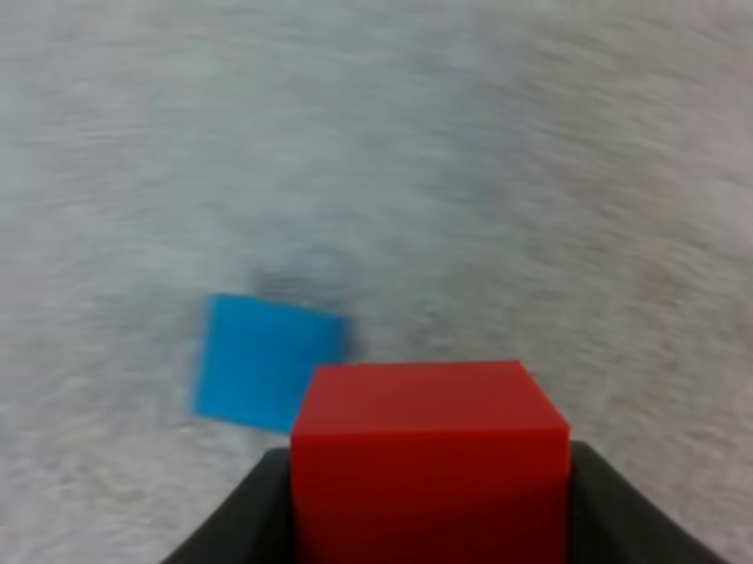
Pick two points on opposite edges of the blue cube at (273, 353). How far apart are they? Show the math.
Actual span ≈ 4.5 cm
Edge pixels: (258, 428), (284, 304)
Span in the image = √((284 − 258)² + (428 − 304)²) = 127 px
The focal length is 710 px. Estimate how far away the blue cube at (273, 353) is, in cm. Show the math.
Distance = focal length × actual span / span in the image = 710 × 4.5 / 127 = 25.2 cm
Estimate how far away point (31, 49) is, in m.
0.275
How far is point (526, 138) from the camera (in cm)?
25.8
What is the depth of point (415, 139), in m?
0.262
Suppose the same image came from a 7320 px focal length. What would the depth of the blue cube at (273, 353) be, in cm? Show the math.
Distance = focal length × actual span / span in the image = 7320 × 4.5 / 127 = 259.4 cm
